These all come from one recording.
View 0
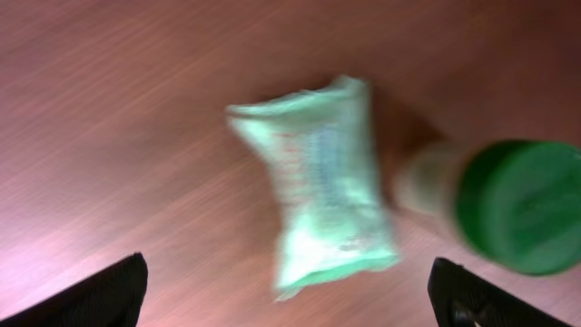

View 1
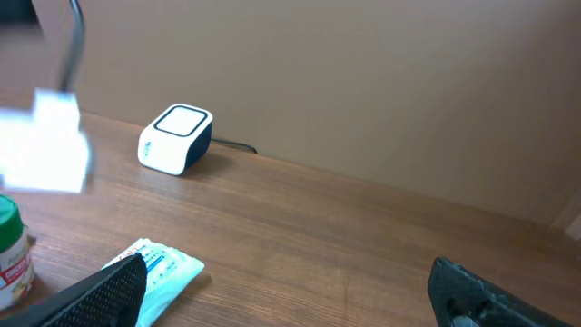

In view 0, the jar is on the right.
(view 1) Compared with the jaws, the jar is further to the left in the image.
